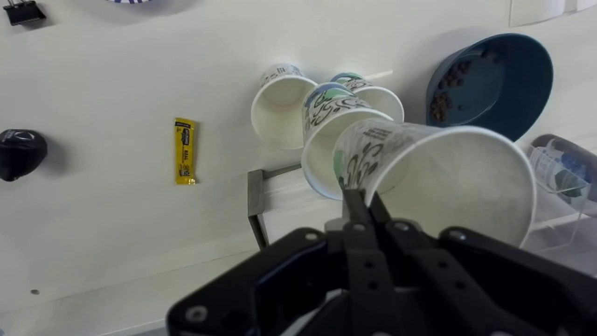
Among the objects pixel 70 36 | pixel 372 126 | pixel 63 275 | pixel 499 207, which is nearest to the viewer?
pixel 499 207

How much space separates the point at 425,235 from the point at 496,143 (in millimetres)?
82

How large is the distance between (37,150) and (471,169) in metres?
0.506

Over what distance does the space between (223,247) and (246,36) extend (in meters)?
0.366

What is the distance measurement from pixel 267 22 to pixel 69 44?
242 mm

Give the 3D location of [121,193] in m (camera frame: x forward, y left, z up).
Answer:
(0.534, 0.280, -0.036)

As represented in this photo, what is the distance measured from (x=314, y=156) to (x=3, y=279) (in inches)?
24.90

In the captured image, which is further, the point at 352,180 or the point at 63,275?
the point at 63,275

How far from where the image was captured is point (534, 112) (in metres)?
0.484

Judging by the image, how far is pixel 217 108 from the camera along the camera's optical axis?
0.485 meters

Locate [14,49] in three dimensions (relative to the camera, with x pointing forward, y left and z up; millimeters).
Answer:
(411, 344, 146)

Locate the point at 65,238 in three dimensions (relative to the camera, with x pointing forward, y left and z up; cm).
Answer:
(56.2, 38.6, -11.2)

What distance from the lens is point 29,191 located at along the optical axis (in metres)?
0.510

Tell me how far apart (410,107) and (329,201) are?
19.7 centimetres

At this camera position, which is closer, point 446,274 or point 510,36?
point 446,274

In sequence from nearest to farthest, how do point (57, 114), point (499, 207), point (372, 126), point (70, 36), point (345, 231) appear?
point (345, 231), point (499, 207), point (372, 126), point (70, 36), point (57, 114)

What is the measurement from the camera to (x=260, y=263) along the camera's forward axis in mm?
105

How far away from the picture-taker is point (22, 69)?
424 mm

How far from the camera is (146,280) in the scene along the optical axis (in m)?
0.625

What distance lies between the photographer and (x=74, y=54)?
0.423 meters

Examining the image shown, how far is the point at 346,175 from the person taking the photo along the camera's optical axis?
209 millimetres

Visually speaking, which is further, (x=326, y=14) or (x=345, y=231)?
(x=326, y=14)

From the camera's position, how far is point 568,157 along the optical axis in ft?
1.735
